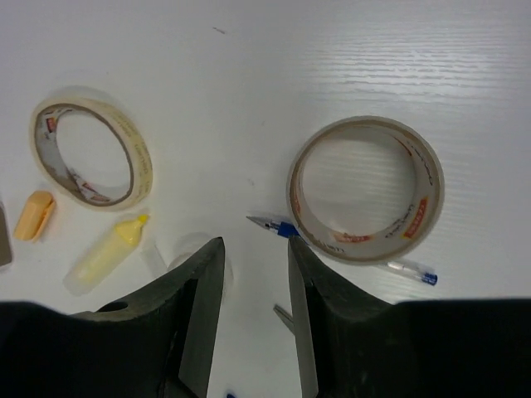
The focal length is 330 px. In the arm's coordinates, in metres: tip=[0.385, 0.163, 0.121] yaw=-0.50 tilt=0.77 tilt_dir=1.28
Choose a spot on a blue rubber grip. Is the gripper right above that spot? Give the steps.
Blue rubber grip: at (286, 230)
Going straight down, the gripper lands at: (287, 210)
Error right in the picture ≈ 0.000 m
Error up in the picture ≈ -0.013 m
Picture right, in the arm's axes = (cos(yaw), sin(yaw)) = (cos(-0.50), sin(-0.50)) = (0.878, -0.479)
Picture up, in the arm's axes = (-sin(yaw), cos(yaw)) = (0.479, 0.878)
Move = error right × picture right + error up × picture up = 0.000 × (0.878, -0.479) + (-0.013) × (0.479, 0.878) = (-0.006, -0.011) m
Target = tip + move = (0.385, 0.163) + (-0.006, -0.011) = (0.379, 0.152) m
Distance to move = √((-0.006)² + (-0.011)²) = 0.013 m
Lined up (within 0.02 m)? 0.013 < 0.02, so yes
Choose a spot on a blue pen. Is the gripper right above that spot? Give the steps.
Blue pen: at (408, 269)
Going straight down, the gripper lands at: (287, 210)
Error right in the picture ≈ 0.087 m
Error up in the picture ≈ -0.041 m
Picture right, in the arm's axes = (cos(yaw), sin(yaw)) = (cos(-0.50), sin(-0.50)) = (0.878, -0.479)
Picture up, in the arm's axes = (-sin(yaw), cos(yaw)) = (0.479, 0.878)
Move = error right × picture right + error up × picture up = 0.087 × (0.878, -0.479) + (-0.041) × (0.479, 0.878) = (0.057, -0.078) m
Target = tip + move = (0.385, 0.163) + (0.057, -0.078) = (0.442, 0.085) m
Distance to move = √(0.057² + (-0.078)²) = 0.097 m
Lined up (within 0.02 m)? 0.097 ≥ 0.02, so no
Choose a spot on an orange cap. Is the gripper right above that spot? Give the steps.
Orange cap: at (39, 206)
Going straight down, the gripper lands at: (287, 210)
Error right in the picture ≈ -0.202 m
Error up in the picture ≈ 0.003 m
Picture right, in the arm's axes = (cos(yaw), sin(yaw)) = (cos(-0.50), sin(-0.50)) = (0.878, -0.479)
Picture up, in the arm's axes = (-sin(yaw), cos(yaw)) = (0.479, 0.878)
Move = error right × picture right + error up × picture up = -0.202 × (0.878, -0.479) + 0.003 × (0.479, 0.878) = (-0.176, 0.099) m
Target = tip + move = (0.385, 0.163) + (-0.176, 0.099) = (0.209, 0.262) m
Distance to move = √((-0.176)² + 0.099²) = 0.202 m
Lined up (within 0.02 m)? 0.202 ≥ 0.02, so no
